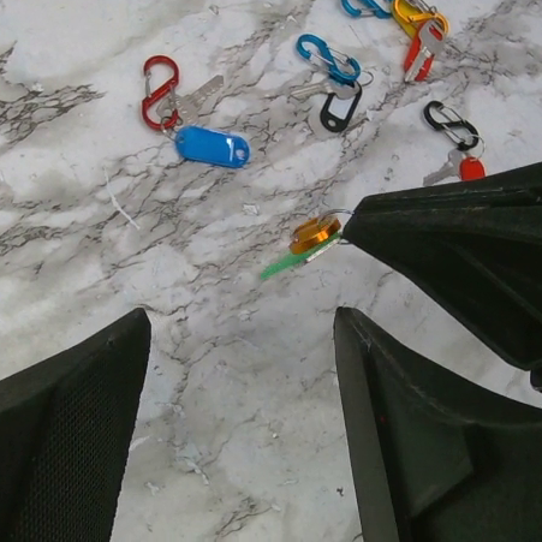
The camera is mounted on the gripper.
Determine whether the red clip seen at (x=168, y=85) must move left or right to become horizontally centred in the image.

right

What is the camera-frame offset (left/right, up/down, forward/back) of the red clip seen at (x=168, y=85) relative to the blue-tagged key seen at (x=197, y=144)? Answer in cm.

left: 1.8 cm, up: 3.7 cm, back: 0.2 cm

